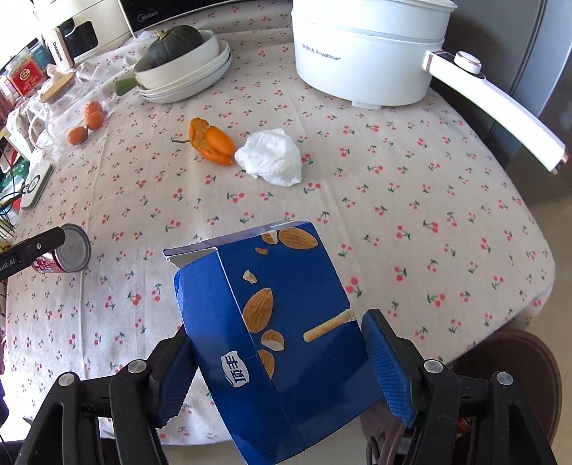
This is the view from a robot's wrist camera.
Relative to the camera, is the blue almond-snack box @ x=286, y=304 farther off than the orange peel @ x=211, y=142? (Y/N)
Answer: N.
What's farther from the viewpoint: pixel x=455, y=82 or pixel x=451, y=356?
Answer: Pixel x=455, y=82.
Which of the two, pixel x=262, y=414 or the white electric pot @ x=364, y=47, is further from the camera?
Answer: The white electric pot @ x=364, y=47.
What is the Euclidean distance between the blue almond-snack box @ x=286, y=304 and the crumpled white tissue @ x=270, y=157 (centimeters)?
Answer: 17.9 cm.
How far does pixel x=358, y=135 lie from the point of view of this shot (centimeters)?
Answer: 29.5 cm.
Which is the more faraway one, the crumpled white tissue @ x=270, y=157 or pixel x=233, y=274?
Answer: The crumpled white tissue @ x=270, y=157.
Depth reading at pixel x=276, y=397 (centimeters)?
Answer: 8.6 cm.
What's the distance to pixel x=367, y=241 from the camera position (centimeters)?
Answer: 22.9 cm.
